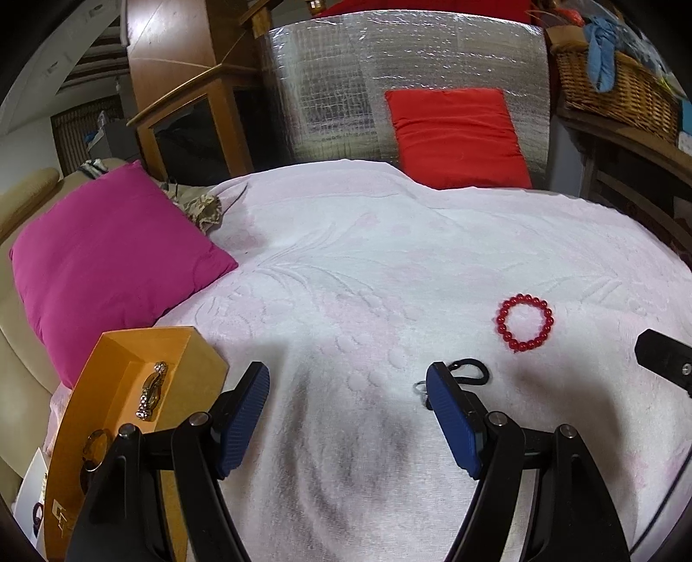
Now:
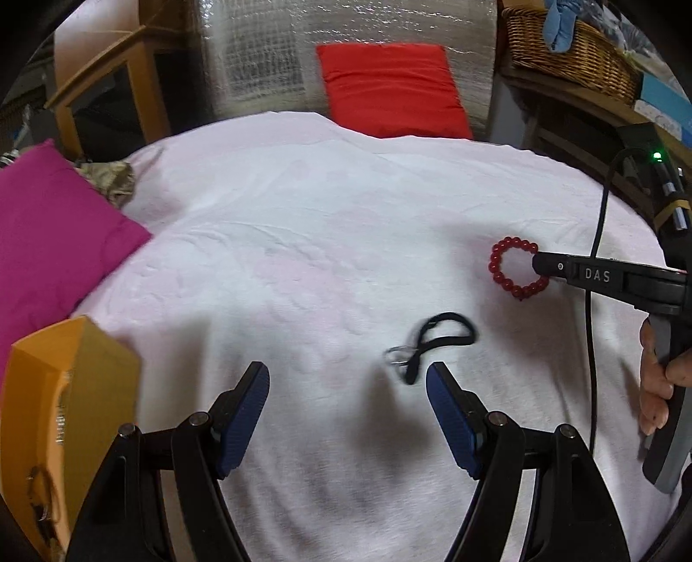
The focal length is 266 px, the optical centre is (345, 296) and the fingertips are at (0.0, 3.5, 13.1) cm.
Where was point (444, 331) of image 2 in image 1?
[464, 373]
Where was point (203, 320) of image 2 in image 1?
[281, 343]
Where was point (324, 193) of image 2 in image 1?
[387, 246]
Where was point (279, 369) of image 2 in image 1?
[335, 386]
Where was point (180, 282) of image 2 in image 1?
[263, 310]
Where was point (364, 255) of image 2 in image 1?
[411, 306]
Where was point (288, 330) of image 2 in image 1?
[346, 358]
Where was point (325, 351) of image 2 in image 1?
[370, 377]
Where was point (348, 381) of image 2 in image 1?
[384, 400]
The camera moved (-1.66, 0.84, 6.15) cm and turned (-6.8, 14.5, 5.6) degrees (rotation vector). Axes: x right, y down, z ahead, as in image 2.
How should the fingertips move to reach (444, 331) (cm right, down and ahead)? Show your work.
In image 1: (464, 373)
Lens distortion: too large to triangulate
Depth ≈ 16.8 cm
Right of the camera ≈ 6.6 cm
Down from the camera ≈ 2.3 cm
Offset = (right, down, depth) − fingertips = (6.6, 2.3, 16.8) − (0.0, 3.5, 13.1) = (6.6, -1.2, 3.7) cm
Between the fingers? no
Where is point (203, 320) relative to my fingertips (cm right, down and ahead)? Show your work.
In image 1: (281, 343)
Lens distortion: too large to triangulate
Depth ≈ 18.0 cm
Right of the camera ≈ -10.7 cm
Down from the camera ≈ 1.8 cm
Offset = (right, down, depth) − fingertips = (-10.7, 1.8, 18.0) − (0.0, 3.5, 13.1) = (-10.7, -1.7, 4.9) cm
Between the fingers? no
